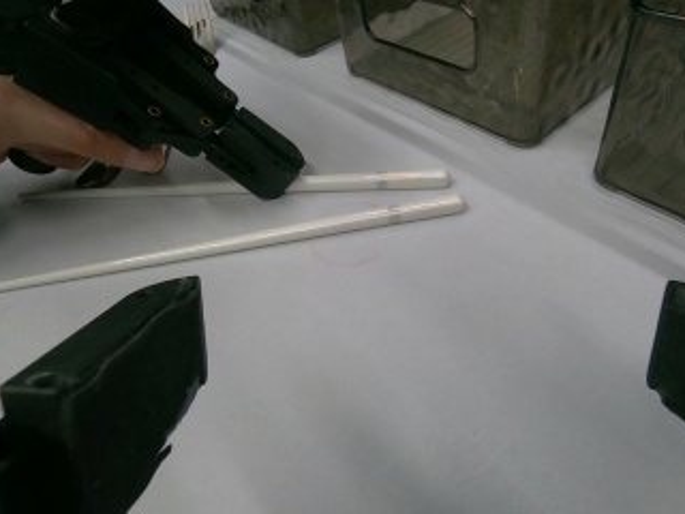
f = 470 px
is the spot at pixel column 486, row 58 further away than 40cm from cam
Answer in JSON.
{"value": false}
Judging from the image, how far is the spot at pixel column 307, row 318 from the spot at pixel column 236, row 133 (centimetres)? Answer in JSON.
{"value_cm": 9.3}
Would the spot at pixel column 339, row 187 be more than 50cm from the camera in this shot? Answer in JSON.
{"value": false}
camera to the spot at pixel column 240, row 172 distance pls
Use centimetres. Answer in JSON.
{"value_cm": 22.6}
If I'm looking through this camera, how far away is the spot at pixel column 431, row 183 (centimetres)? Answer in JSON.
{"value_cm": 22.3}
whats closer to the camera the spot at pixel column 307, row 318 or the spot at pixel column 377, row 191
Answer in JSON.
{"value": "spot at pixel column 307, row 318"}
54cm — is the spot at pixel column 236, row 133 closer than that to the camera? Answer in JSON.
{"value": true}
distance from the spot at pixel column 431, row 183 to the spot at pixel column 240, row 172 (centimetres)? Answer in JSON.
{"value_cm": 9.1}
